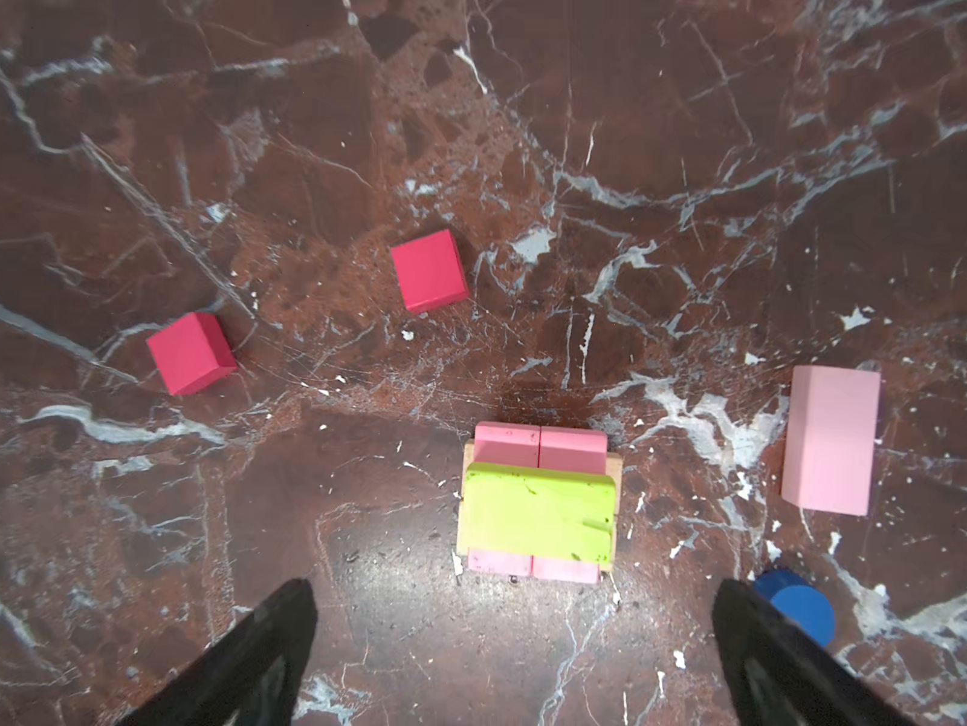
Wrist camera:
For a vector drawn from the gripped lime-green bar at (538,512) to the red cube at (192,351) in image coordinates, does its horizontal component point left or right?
left

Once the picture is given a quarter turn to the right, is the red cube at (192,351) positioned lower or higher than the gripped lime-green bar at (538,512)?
higher

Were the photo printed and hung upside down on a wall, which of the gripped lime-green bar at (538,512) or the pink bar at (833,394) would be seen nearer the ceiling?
the gripped lime-green bar

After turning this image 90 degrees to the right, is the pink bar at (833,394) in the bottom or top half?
bottom

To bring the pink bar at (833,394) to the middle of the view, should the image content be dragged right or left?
left

